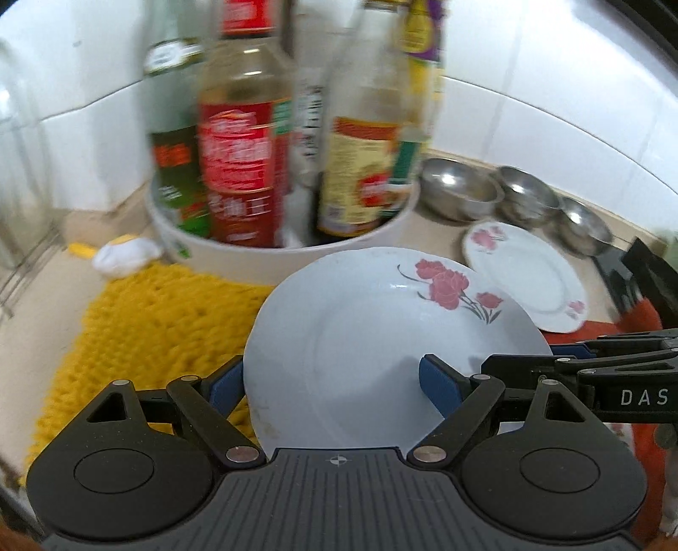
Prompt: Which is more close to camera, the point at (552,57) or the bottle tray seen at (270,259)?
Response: The bottle tray seen at (270,259)

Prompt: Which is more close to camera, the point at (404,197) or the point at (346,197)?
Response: The point at (346,197)

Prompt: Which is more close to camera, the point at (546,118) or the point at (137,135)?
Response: The point at (137,135)

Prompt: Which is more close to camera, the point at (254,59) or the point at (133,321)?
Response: The point at (254,59)

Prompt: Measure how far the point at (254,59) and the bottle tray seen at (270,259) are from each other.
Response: 14.5 cm

